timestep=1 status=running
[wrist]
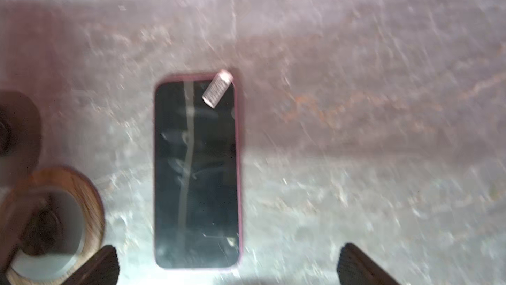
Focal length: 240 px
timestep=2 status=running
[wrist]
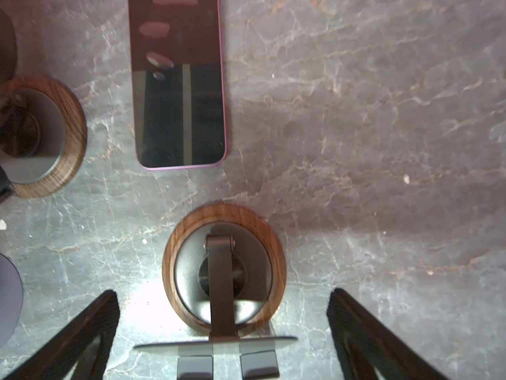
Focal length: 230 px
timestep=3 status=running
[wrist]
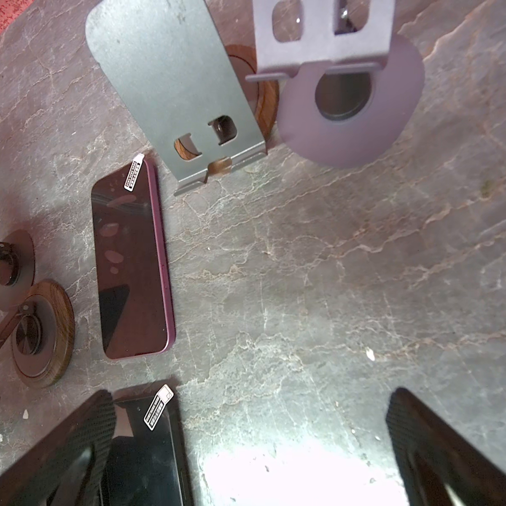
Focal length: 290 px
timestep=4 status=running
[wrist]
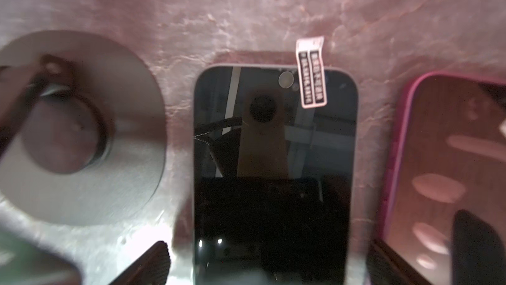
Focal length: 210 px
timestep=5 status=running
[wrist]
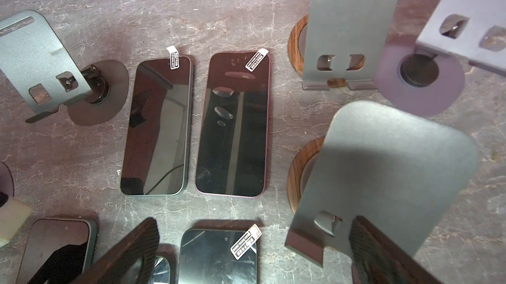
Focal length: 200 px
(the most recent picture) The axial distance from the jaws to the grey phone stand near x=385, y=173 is 2 cm.
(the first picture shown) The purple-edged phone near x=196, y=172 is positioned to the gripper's left.
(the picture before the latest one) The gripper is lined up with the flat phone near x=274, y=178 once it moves 1 cm right and 3 cm up.
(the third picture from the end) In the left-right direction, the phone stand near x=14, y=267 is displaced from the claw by 25 cm left.
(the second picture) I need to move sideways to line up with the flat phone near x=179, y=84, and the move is 3 cm left.
